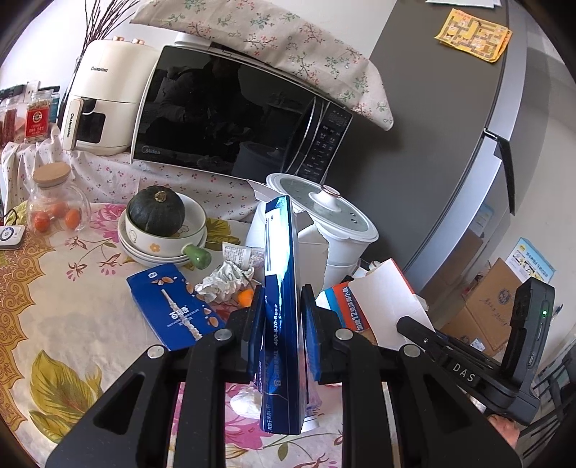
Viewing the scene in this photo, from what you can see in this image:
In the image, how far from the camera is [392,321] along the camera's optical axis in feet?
0.612

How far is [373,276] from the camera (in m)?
0.218

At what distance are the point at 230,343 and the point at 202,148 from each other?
1.429 feet

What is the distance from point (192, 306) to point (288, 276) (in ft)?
0.753

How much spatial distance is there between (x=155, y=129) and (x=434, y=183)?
0.633 meters

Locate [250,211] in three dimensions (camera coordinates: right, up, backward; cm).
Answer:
(-8.9, 7.3, -58.6)

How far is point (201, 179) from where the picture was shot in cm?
47.9

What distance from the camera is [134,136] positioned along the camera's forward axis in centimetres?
33.3

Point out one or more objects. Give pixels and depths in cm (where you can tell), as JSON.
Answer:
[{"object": "squeezed tube", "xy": [241, 253], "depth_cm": 36.0}, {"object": "microwave", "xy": [230, 115], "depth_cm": 39.1}, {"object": "flowered tablecloth", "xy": [72, 324]}, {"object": "flat blue box", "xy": [176, 306], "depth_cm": 26.8}, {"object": "grey fridge", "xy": [450, 144], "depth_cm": 39.3}, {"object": "crumpled tissue", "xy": [223, 280], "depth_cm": 32.1}]

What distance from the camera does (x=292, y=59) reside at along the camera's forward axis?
33.2 centimetres

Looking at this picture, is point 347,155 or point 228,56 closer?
point 228,56

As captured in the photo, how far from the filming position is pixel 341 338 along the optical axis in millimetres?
74

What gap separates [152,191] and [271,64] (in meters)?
0.327

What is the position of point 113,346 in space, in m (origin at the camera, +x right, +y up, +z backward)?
(-0.220, -0.141, -0.199)

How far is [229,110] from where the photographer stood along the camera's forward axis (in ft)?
1.253

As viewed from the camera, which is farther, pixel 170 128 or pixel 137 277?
pixel 170 128

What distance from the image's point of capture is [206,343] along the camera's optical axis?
0.238ft

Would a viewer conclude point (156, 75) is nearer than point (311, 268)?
No
